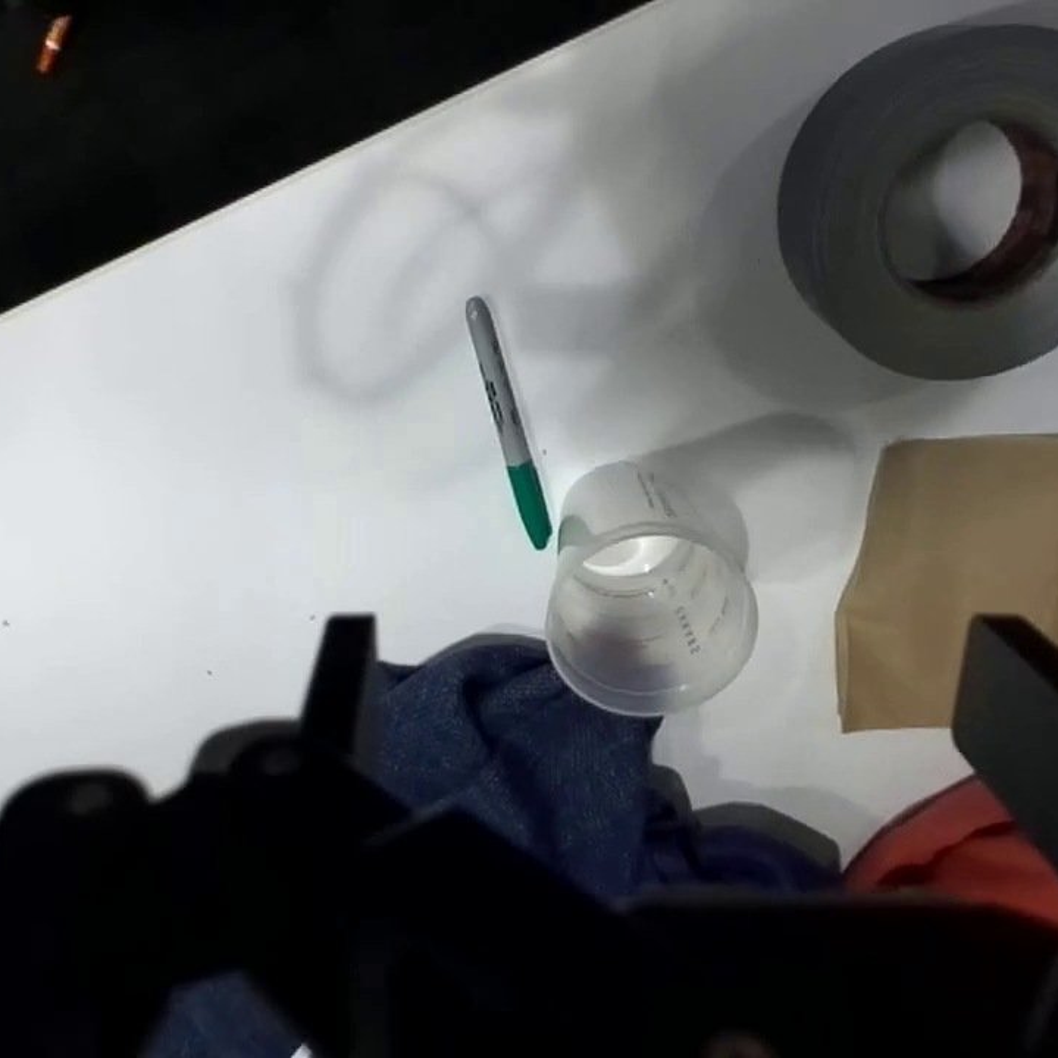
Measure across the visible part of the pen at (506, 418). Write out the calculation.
Physical span ≈ 14.0 cm
Endpoints: (473, 297), (543, 549)
Span in the image = √((543 - 473)² + (549 - 297)²) = 262 px
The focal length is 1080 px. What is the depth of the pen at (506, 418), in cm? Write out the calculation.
Distance = focal length × physical span / span in the image = 1080 × 14.0 / 262 = 57.7 cm
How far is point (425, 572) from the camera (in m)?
0.59
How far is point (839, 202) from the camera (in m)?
0.46
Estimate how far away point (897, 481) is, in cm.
57.2
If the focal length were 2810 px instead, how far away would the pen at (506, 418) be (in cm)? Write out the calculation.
Distance = focal length × physical span / span in the image = 2810 × 14.0 / 262 = 150.2 cm
